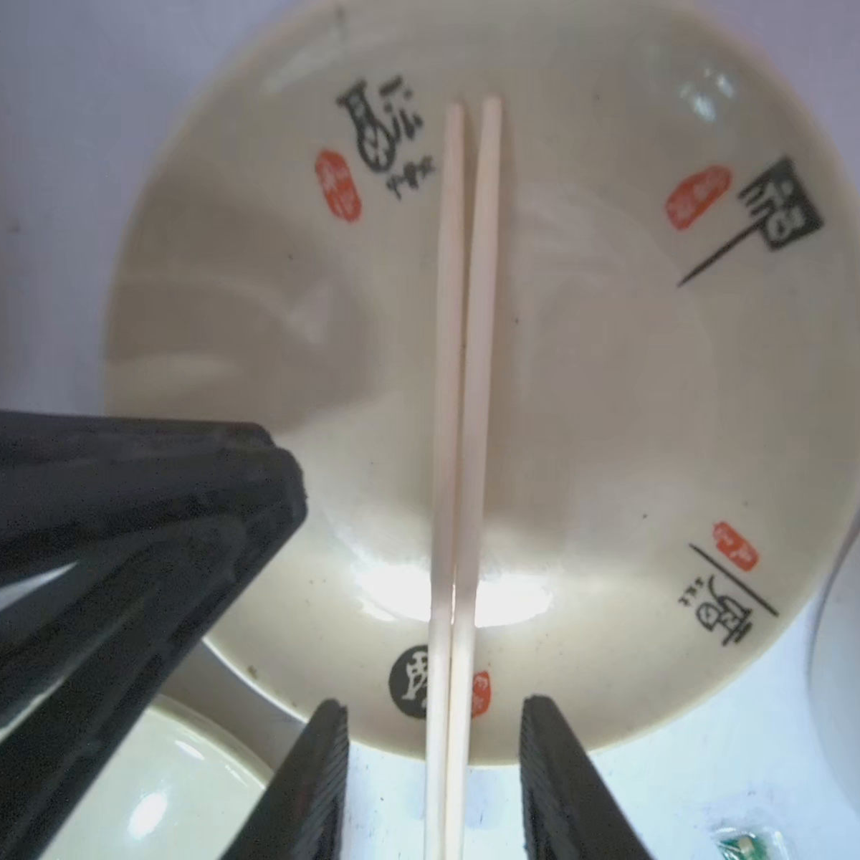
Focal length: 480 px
**Question:** Which way sideways should the plate at x=729, y=409 move so that it sits halfway across the photo horizontally? Answer in JSON.
**Answer:** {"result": "left"}

**Question:** Looking through the camera, how would the bare chopsticks at x=454, y=335 have to move, left/right, up/down and forward/back, to end up at the plate at x=729, y=409? Answer in centimetres. Positive means right and up and forward. Answer in JSON.
**Answer:** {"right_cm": 5.8, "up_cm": -1.3, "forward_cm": 0.7}

